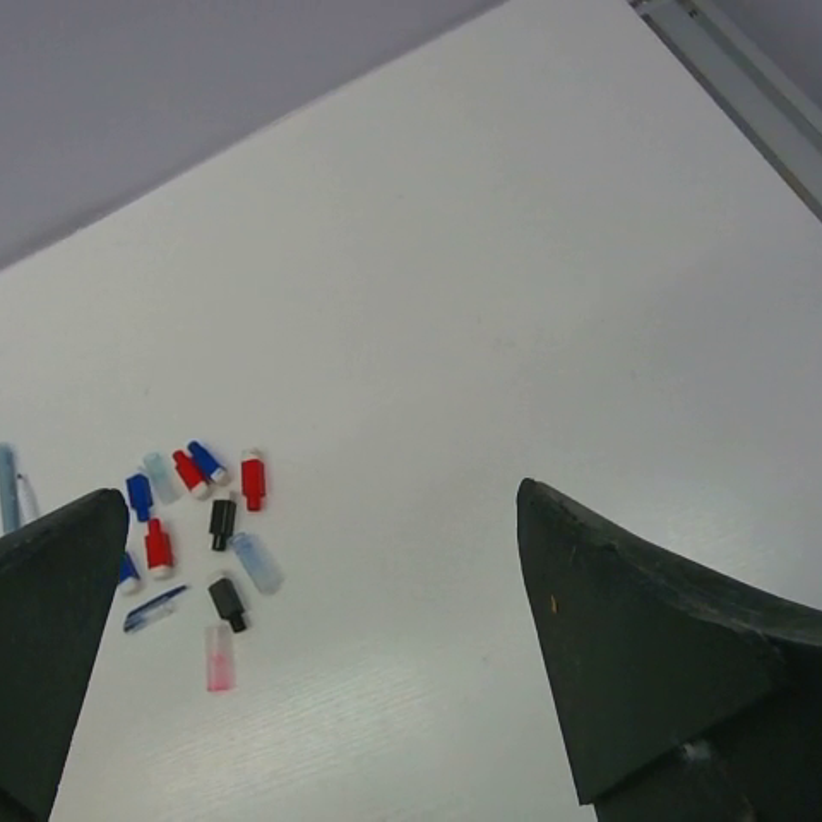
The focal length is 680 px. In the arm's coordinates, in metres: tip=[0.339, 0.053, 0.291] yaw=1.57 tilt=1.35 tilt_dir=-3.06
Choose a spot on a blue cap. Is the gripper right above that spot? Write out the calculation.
Blue cap: at (139, 492)
Going straight down, the gripper lands at: (500, 650)
Error right in the picture ≈ -0.234 m
Error up in the picture ≈ 0.115 m
Picture right, in the arm's axes = (cos(yaw), sin(yaw)) = (cos(1.57), sin(1.57)) = (0.001, 1.000)
Picture up, in the arm's axes = (-sin(yaw), cos(yaw)) = (-1.000, 0.001)
Move = error right × picture right + error up × picture up = -0.234 × (0.001, 1.000) + 0.115 × (-1.000, 0.001) = (-0.115, -0.234) m
Goal = tip + move = (0.339, 0.053) + (-0.115, -0.234) = (0.224, -0.181) m
Distance to move = √((-0.115)² + (-0.234)²) = 0.261 m
Lined up (within 0.02 m)? 0.261 ≥ 0.02, so no
